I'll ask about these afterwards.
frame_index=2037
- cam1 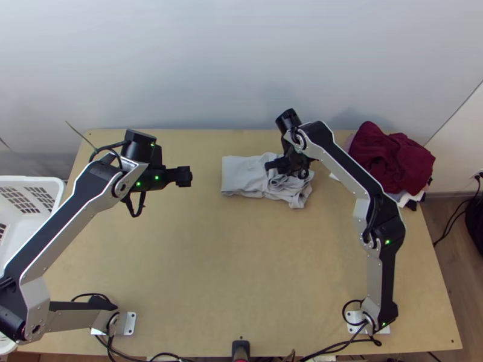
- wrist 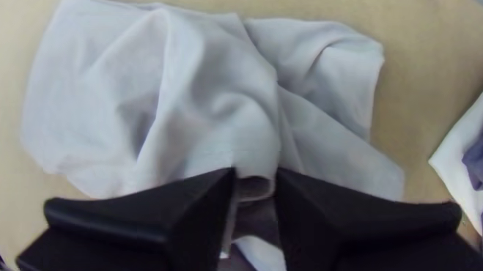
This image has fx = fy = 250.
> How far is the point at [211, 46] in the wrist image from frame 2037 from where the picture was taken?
Around 10.6 cm.
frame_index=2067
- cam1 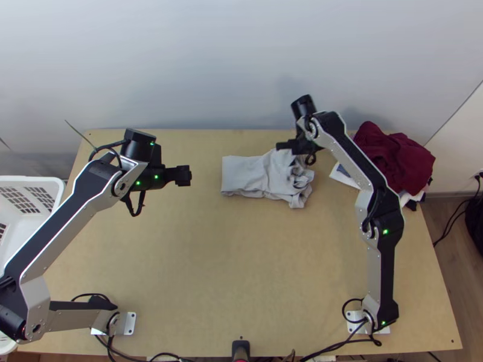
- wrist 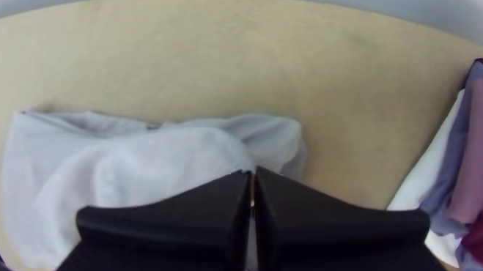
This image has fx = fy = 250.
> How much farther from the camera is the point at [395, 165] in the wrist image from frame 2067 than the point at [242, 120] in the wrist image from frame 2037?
9.9 cm.
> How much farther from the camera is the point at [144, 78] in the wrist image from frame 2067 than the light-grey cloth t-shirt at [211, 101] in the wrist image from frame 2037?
10.9 cm.
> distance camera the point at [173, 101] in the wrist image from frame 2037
Around 10.3 cm.
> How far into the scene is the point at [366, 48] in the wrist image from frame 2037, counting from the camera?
Around 13.7 cm.
